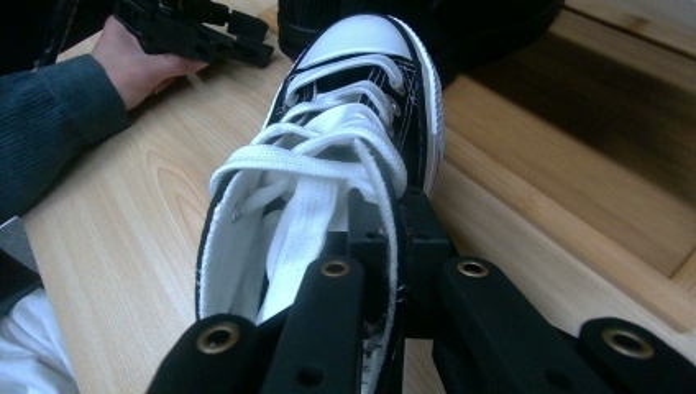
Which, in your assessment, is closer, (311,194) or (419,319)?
(419,319)

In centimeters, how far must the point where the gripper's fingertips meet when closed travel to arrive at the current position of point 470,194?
18.1

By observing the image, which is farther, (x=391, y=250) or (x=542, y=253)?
(x=542, y=253)

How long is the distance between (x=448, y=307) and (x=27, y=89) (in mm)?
388

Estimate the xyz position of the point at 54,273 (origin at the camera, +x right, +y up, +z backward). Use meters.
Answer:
(-0.244, -0.064, -0.296)

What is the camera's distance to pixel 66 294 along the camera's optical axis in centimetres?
28.4

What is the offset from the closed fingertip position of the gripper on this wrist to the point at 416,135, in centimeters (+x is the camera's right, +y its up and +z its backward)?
(2.0, 3.3, -4.0)

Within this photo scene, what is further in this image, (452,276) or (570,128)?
(570,128)

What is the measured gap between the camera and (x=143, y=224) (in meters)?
0.306

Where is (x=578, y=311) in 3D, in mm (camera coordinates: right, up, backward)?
(145, -72, -222)

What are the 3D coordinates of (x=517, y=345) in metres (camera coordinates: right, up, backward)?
(0.026, -0.022, -0.053)

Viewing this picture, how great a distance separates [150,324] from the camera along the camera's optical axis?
0.261 metres

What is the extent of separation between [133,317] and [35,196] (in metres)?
0.167

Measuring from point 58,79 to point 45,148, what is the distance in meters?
0.062

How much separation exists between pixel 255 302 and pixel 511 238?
0.631 ft

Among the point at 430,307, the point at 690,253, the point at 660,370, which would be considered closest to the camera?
the point at 660,370

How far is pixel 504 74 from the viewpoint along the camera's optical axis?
31.8 centimetres

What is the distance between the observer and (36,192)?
0.324 m

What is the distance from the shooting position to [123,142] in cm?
35.9

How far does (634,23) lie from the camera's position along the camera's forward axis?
31.6cm

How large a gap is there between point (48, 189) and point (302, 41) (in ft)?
0.931

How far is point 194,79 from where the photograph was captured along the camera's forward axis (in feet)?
1.278

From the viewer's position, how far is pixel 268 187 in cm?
12.2

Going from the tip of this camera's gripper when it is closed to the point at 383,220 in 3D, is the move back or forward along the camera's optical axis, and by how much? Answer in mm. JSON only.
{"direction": "back", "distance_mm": 23}

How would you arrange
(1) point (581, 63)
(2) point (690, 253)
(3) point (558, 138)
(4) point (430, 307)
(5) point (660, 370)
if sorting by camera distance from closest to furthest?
1. (5) point (660, 370)
2. (4) point (430, 307)
3. (2) point (690, 253)
4. (3) point (558, 138)
5. (1) point (581, 63)

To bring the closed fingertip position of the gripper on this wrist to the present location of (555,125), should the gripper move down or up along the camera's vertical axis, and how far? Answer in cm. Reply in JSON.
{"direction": "up", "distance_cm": 6.3}

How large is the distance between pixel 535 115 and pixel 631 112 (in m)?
0.069
